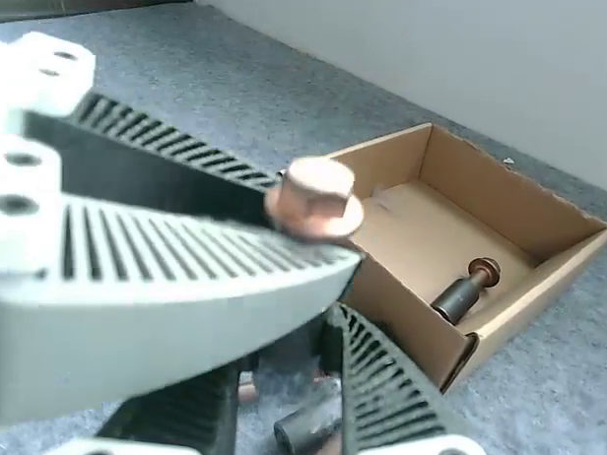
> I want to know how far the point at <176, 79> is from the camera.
The camera is 47.9 centimetres from the point at <176, 79>.
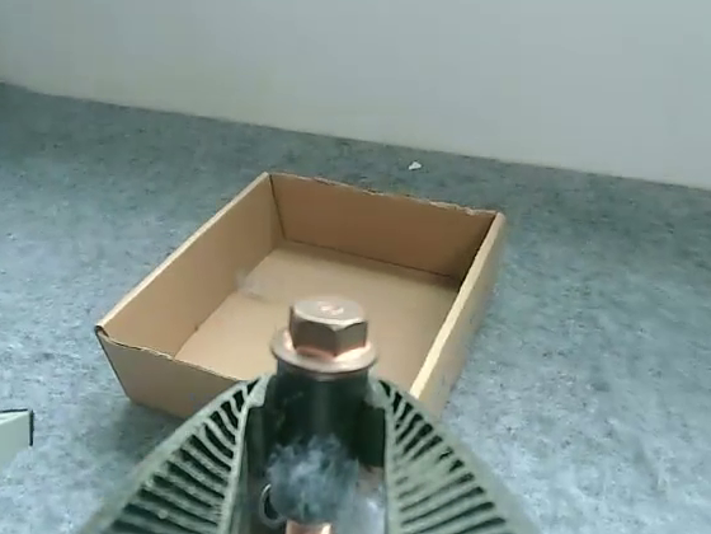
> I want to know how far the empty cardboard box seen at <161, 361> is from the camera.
The camera is 24.7 centimetres from the empty cardboard box seen at <161, 361>.
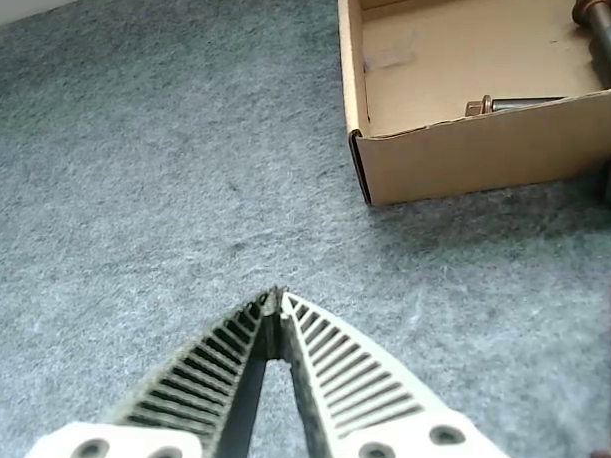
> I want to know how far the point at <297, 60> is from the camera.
The camera is 28.3 centimetres from the point at <297, 60>.
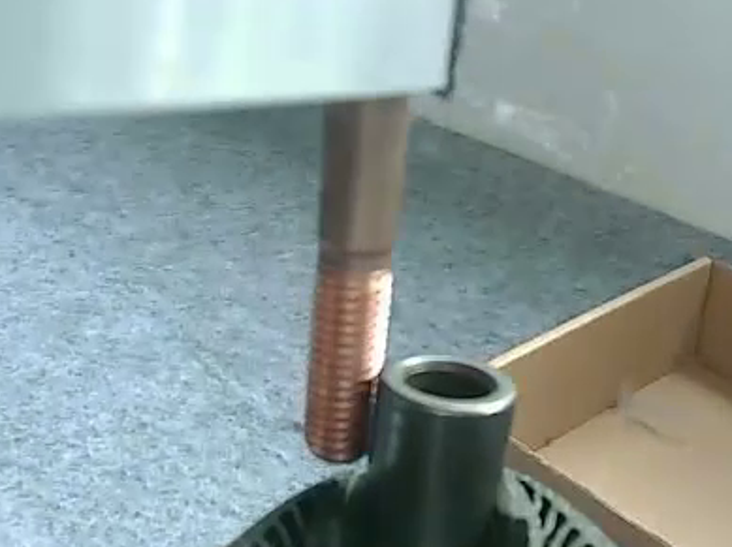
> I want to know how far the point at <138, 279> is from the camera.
The camera is 42.4 centimetres from the point at <138, 279>.
